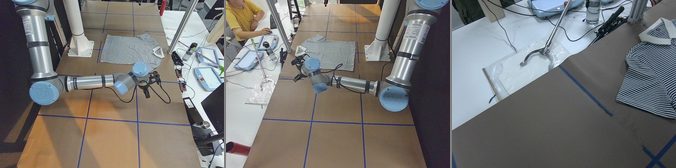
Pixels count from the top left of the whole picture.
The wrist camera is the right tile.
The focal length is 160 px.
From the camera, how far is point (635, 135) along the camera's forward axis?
1.416ft

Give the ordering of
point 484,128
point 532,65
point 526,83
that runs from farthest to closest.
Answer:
point 532,65 > point 526,83 > point 484,128

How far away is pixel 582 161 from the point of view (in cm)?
40.4

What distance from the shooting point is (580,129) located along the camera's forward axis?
0.451m

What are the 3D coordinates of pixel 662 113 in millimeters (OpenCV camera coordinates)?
(275, 79, 455)

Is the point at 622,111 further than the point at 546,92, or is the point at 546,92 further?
the point at 546,92

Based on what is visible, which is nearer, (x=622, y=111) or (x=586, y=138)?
(x=586, y=138)

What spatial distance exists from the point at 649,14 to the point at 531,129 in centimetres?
69.8

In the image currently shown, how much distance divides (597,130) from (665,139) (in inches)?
6.87

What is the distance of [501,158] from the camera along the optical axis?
421 mm

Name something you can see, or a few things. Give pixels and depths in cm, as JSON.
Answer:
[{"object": "bottle", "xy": [593, 12], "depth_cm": 82.4}]

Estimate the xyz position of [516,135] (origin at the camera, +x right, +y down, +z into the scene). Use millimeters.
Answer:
(-132, 140, 454)

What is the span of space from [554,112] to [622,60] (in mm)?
311

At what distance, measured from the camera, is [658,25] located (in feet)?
2.160

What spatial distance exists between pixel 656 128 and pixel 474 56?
0.823m

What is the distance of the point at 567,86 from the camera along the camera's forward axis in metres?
0.534

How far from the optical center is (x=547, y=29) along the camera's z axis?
882mm

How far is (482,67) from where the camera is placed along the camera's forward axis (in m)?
0.754
